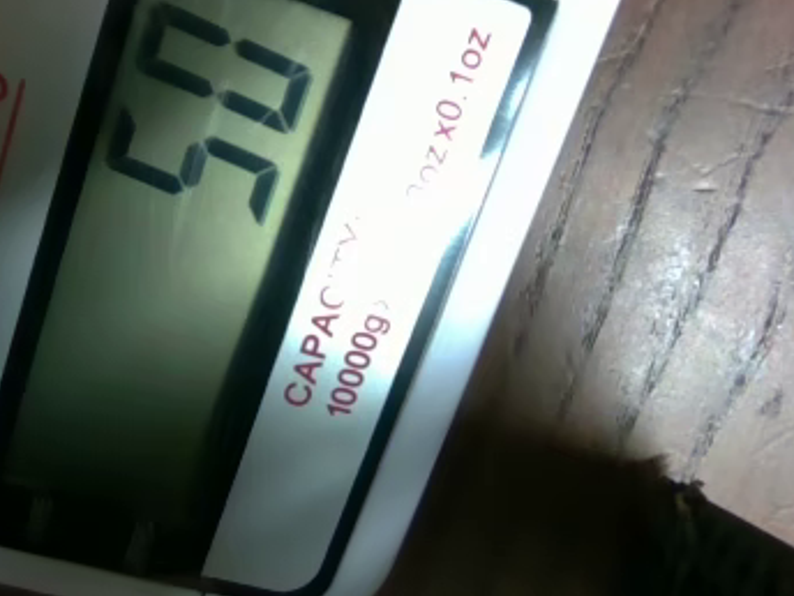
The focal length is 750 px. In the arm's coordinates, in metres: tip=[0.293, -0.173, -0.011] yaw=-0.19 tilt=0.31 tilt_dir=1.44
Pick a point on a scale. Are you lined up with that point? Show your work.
Scale: at (56, 142)
Spot straight below the gripper: (280, 539)
Offset right in the image ≈ -0.021 m
Offset up in the image ≈ 0.049 m
Image right, in the arm's axes = (cos(yaw), sin(yaw)) = (cos(-0.19), sin(-0.19)) = (0.982, -0.189)
Image up, in the arm's axes = (-sin(yaw), cos(yaw)) = (0.189, 0.982)
Move = offset right · image right + offset up · image up = -0.021 · (0.982, -0.189) + 0.049 · (0.189, 0.982) = (-0.011, 0.052) m
Goal = tip + move = (0.293, -0.173) + (-0.011, 0.052) = (0.282, -0.121) m
Length of the move = √((-0.011)² + 0.052²) = 0.053 m
Lined up (within 0.02 m)? 0.053 ≥ 0.02, so no
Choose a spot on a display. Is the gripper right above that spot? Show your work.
Display: at (229, 56)
Spot straight below the gripper: (280, 539)
Offset right in the image ≈ -0.005 m
Offset up in the image ≈ 0.057 m
Image right, in the arm's axes = (cos(yaw), sin(yaw)) = (cos(-0.19), sin(-0.19)) = (0.982, -0.189)
Image up, in the arm's axes = (-sin(yaw), cos(yaw)) = (0.189, 0.982)
Move = offset right · image right + offset up · image up = -0.005 · (0.982, -0.189) + 0.057 · (0.189, 0.982) = (0.006, 0.057) m
Goal = tip + move = (0.293, -0.173) + (0.006, 0.057) = (0.299, -0.116) m
Length of the move = √(0.006² + 0.057²) = 0.057 m
Lined up (within 0.02 m)? 0.057 ≥ 0.02, so no
